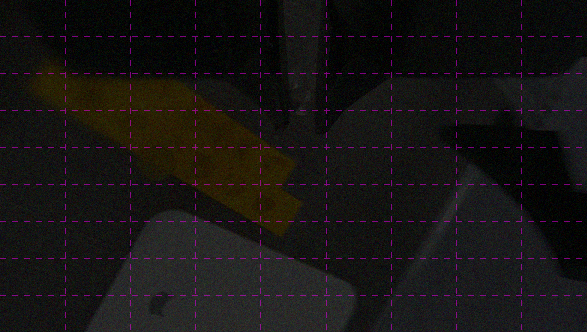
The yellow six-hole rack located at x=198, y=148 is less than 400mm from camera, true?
Yes
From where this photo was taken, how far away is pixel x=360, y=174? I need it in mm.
415mm
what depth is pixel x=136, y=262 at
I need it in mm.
321mm
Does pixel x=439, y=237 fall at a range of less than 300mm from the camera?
No
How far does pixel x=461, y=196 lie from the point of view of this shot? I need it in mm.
499mm
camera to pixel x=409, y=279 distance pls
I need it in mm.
477mm
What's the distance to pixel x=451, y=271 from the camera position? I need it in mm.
492mm
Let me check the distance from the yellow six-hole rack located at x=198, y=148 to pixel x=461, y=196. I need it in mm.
440mm
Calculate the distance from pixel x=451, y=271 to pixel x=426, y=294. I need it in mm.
57mm
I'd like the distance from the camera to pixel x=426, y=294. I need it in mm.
501mm
